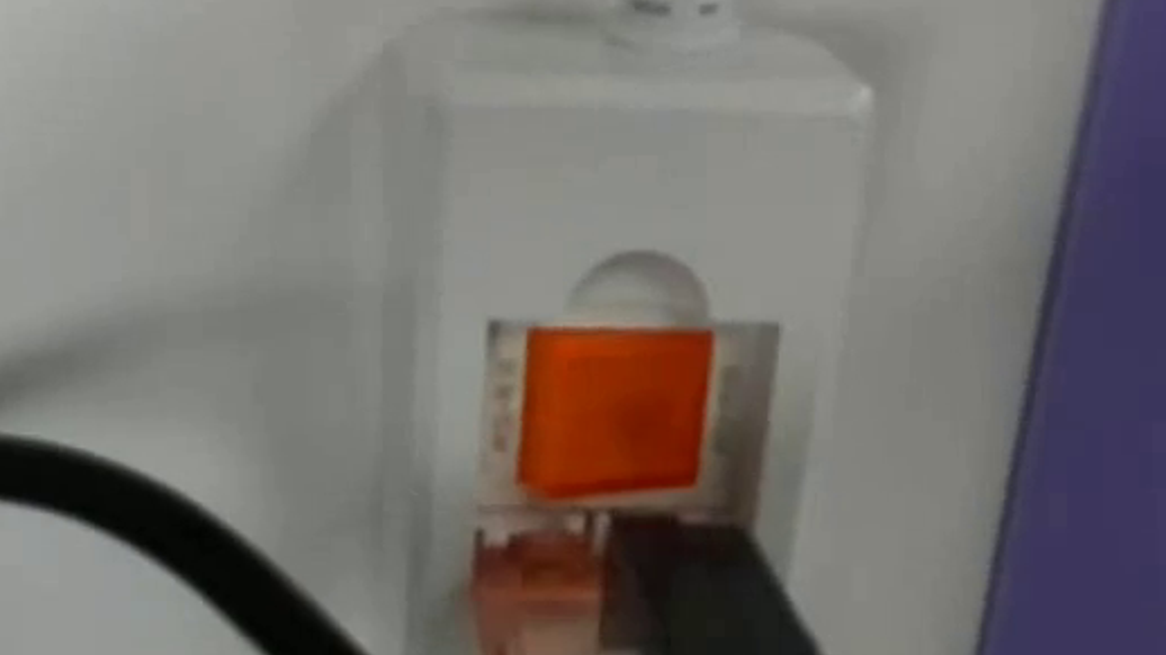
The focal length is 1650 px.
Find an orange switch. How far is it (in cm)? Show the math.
Location: (617, 386)
Endpoints: (522, 411), (704, 417)
Apparent size = √((704 − 522)² + (417 − 411)²) = 182 px
Physical size ≈ 2.1 cm
Distance from the camera = focal length × physical size / apparent size = 1650 × 2.1 / 182 = 19.0 cm
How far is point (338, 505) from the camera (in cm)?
23.7
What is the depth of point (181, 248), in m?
0.220
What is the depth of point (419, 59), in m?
0.198
